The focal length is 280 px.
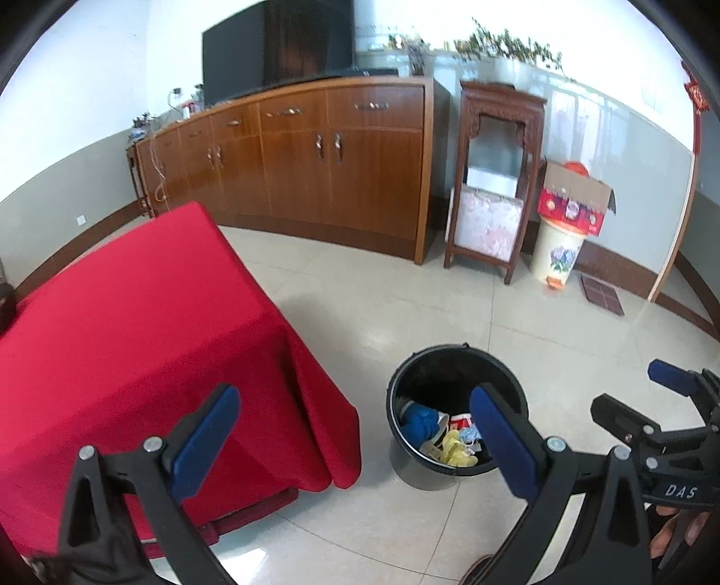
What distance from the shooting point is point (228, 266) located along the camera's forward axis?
0.975 ft

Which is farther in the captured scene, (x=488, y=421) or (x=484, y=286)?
(x=484, y=286)

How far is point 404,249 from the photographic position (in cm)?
114.7

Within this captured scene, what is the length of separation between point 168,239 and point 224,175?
1182 millimetres

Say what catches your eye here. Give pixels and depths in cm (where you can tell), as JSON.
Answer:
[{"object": "carved wooden stand", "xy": [491, 179], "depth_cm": 96.6}, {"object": "small brown mat", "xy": [603, 301]}, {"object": "cardboard box", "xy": [576, 202], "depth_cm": 76.0}, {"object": "black bin", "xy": [455, 360], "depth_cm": 48.2}, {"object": "white pedal bin", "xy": [558, 256], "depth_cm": 92.8}, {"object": "long wooden sideboard", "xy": [315, 157], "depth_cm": 104.3}]

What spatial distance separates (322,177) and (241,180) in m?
0.515

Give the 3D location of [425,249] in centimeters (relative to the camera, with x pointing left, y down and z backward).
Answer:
(-30.8, -24.6, -112.3)

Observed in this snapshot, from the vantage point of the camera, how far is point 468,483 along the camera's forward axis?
47.3 centimetres

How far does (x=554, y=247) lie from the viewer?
3.042ft

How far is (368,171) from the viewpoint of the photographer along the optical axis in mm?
992

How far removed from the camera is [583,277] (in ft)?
3.473

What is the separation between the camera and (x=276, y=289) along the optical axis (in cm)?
103.5

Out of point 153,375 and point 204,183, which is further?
point 204,183

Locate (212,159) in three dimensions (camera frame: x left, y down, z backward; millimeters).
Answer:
(810, -849, -1275)

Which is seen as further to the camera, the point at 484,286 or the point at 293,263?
the point at 293,263

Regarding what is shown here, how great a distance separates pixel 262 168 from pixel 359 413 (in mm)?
1185

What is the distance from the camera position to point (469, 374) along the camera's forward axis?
48.7 centimetres

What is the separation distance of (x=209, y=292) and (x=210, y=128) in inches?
57.61
